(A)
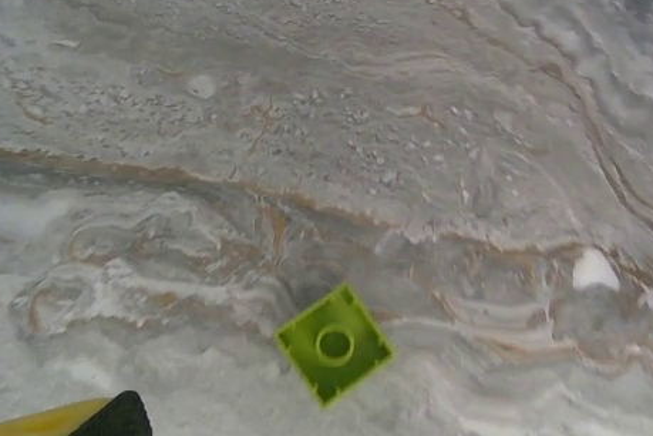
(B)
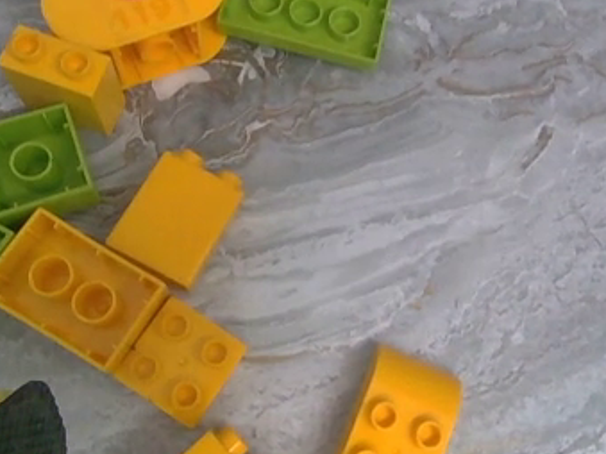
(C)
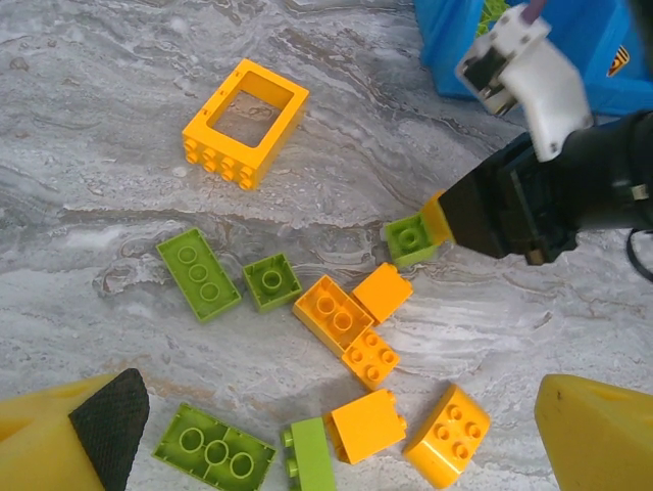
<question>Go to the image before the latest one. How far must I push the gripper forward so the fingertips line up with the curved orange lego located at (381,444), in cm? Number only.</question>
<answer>9.7</answer>
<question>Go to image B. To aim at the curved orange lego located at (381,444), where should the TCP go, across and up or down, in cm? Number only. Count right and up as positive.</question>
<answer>[-0.4, -10.7]</answer>
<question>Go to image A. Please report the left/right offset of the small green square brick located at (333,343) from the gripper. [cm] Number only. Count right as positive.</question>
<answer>-2.4</answer>
